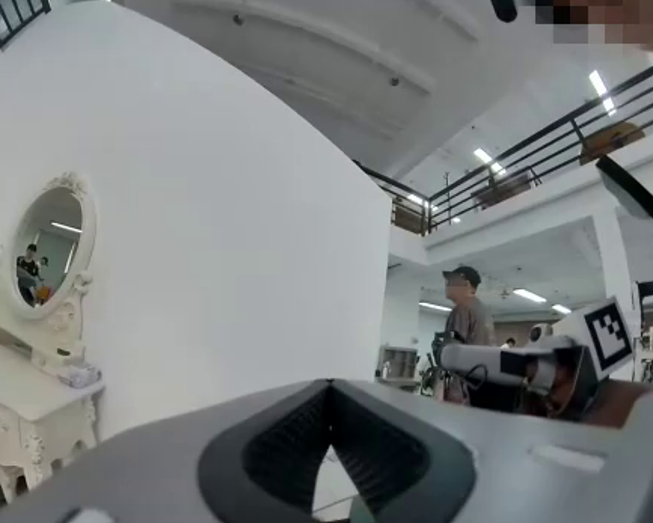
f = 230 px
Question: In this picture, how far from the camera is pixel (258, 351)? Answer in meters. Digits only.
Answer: 0.909

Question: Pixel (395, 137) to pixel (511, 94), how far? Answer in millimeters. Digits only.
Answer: 2749

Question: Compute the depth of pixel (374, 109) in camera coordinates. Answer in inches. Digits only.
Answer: 178.4

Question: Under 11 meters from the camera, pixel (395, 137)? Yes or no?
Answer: Yes.

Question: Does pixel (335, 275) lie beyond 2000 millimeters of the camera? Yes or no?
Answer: No.

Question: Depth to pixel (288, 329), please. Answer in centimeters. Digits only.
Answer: 97.8

